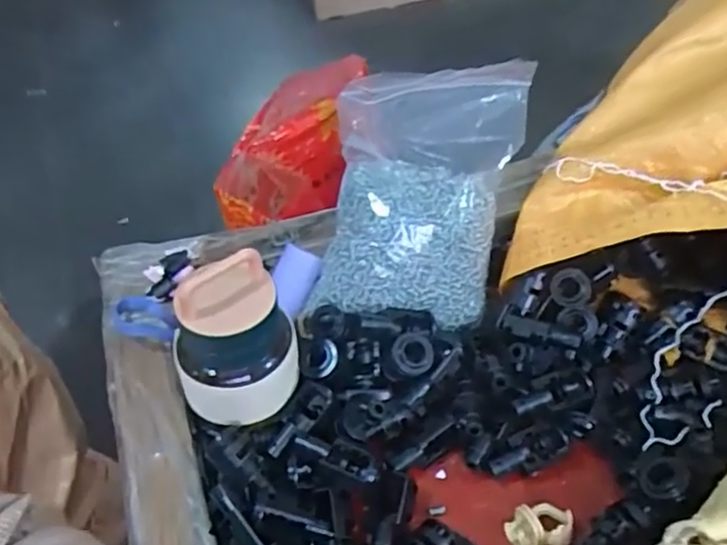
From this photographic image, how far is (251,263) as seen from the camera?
0.386m

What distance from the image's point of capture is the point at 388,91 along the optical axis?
1.427 ft

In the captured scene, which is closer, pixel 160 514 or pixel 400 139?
pixel 160 514

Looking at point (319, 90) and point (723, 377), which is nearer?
point (723, 377)

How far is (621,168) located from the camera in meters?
0.449

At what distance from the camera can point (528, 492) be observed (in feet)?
1.353

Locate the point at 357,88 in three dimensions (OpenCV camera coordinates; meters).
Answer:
(-0.004, -0.123, 0.421)

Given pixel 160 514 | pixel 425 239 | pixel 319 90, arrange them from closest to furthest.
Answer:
pixel 160 514, pixel 425 239, pixel 319 90

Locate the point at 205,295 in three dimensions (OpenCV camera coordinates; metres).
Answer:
(-0.095, 0.013, 0.380)

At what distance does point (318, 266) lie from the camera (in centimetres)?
47.9

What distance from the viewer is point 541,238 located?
46.5 cm

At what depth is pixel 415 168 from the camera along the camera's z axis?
1.536 feet

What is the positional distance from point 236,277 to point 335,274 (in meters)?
0.092

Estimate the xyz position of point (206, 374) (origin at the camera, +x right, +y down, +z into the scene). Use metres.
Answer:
(-0.096, 0.062, 0.389)

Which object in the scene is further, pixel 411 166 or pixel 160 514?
pixel 411 166

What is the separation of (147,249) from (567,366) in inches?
13.67

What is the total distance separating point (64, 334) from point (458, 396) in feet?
3.921

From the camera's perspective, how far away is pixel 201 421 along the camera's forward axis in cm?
41.9

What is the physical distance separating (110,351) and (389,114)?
10.72 inches

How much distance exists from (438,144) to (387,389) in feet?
0.638

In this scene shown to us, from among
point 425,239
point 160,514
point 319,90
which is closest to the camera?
point 160,514

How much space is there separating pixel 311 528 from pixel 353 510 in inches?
1.20

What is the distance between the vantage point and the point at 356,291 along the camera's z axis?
0.455 metres
